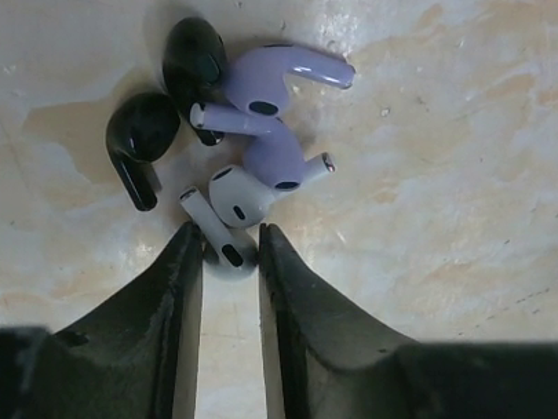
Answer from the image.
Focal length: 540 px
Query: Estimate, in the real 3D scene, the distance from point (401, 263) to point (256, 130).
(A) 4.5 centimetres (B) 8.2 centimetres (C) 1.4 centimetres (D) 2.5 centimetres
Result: B
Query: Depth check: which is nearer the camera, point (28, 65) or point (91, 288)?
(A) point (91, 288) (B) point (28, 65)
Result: B
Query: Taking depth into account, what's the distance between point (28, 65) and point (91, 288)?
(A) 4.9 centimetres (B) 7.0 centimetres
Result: B
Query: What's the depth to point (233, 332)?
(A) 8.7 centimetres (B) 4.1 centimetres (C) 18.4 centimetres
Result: C
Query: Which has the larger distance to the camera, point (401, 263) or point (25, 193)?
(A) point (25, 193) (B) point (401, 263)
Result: B
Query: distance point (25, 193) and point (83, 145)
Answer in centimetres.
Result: 2.0 centimetres
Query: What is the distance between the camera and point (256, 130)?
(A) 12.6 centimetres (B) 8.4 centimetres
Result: A
